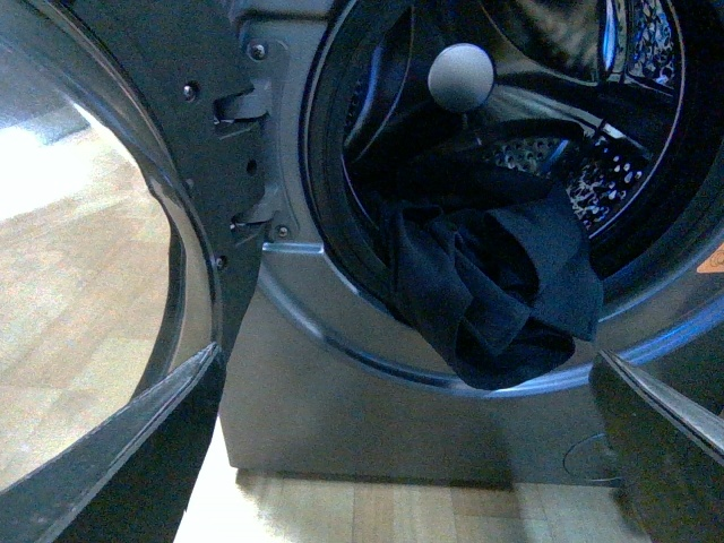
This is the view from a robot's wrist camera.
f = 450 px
Give the 3D distance separating the surface at [522, 302] and the clothes seen at [498, 283].
=> Estimated: 2.8 centimetres.
What distance separates the clothes seen at [498, 283] from the camera?
=> Roughly 41.4 centimetres.
Now find how far the surface at [403, 368] is from the surface at [593, 505].
=> Estimated: 37.6 centimetres.
Tell me the distance between the camera and the surface at [403, 368].
=> That's 49.1 centimetres.
Distance of the surface at [525, 372] from camera < 93 centimetres?
=> yes
Which is the more distant of the surface at [704, 17] and the surface at [716, 302]?
=> I think the surface at [716, 302].
Is the surface at [522, 302] less than 60 centimetres out from the lens?
=> yes
What's the 3D distance the surface at [704, 17] to the surface at [716, 302]?
=> approx 25.2 centimetres
